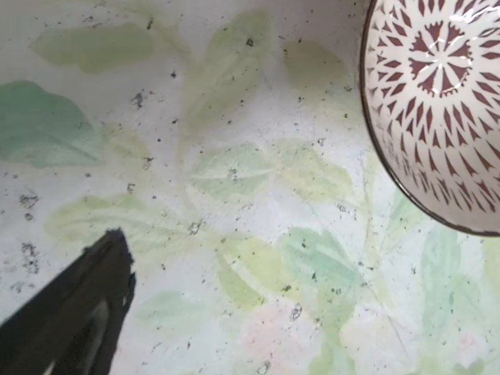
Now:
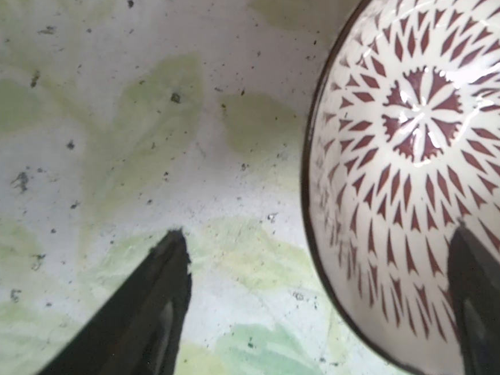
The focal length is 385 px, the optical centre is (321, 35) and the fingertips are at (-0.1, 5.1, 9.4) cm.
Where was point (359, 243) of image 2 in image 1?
[394, 146]
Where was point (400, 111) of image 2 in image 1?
[422, 56]
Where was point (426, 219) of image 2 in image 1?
[444, 139]
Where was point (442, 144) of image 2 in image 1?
[456, 84]
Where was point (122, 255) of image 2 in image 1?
[208, 163]
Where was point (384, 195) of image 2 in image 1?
[411, 118]
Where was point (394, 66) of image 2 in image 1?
[417, 19]
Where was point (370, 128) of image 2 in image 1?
[399, 67]
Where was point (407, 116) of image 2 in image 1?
[428, 61]
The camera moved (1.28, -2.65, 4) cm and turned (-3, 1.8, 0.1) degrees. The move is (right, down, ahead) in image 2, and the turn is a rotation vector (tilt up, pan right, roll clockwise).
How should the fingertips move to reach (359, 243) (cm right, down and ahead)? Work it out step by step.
Match in image 1: (394, 146)
Lens distortion: small
Corrected for the turn = (394, 146) rotated by (3, -1.8, -0.1) degrees = (381, 124)
Shift in y = 124 − 243 = -119 px
Pixels from centre = 124 − 35 = 89 px
Depth = (focal length × move down − pixels from centre × move ahead) / shift = (385 × (-2.65) − 89 × 4) / (-119) = (-1020.25 − 356) / (-119) = -1376.25 / (-119) = 11.6 cm
Right of the camera ≈ 1.2 cm
Down from the camera ≈ 5.9 cm
Offset = (right, down, depth) − fingertips = (1.2, 5.9, 11.6) − (-0.1, 5.1, 9.4) = (1.3, 0.8, 2.2) cm
Between the fingers? no
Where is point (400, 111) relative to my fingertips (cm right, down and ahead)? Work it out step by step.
Match in image 1: (422, 56)
Lens distortion: small
Corrected for the turn = (422, 56) rotated by (3, -1.8, -0.1) degrees = (409, 36)
Shift in y = 36 − 111 = -75 px
Pixels from centre = 36 − 35 = 1 px
Depth = (focal length × move down − pixels from centre × move ahead) / shift = (385 × (-2.65) − 1 × 4) / (-75) = (-1020.25 − 4) / (-75) = -1024.25 / (-75) = 13.7 cm
Right of the camera ≈ 2.8 cm
Down from the camera ≈ 2.5 cm
Offset = (right, down, depth) − fingertips = (2.8, 2.5, 13.7) − (-0.1, 5.1, 9.4) = (2.9, -2.6, 4.3) cm
Between the fingers? no
